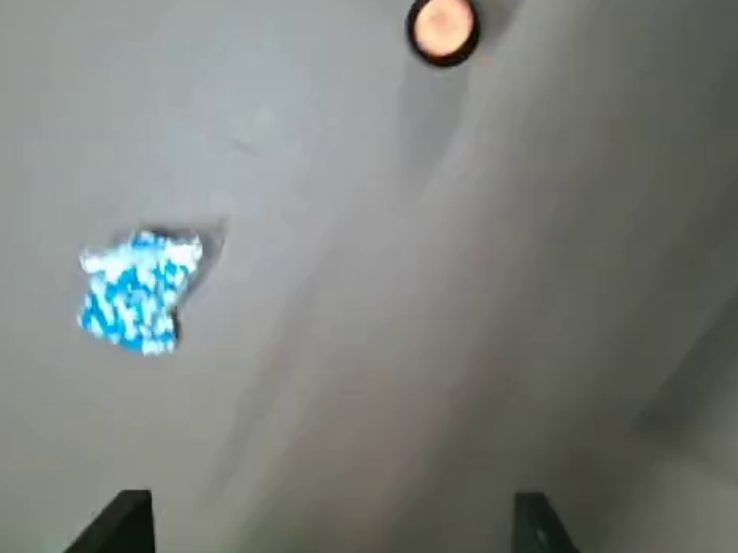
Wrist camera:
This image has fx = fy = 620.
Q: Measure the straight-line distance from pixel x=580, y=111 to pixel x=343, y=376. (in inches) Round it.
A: 11
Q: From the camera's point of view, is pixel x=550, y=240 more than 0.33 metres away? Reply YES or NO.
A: YES.
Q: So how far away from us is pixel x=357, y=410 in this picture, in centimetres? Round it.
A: 54
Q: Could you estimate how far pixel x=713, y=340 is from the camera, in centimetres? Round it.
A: 48
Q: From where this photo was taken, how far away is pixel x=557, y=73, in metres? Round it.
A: 0.43
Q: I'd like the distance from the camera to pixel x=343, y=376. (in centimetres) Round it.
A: 53
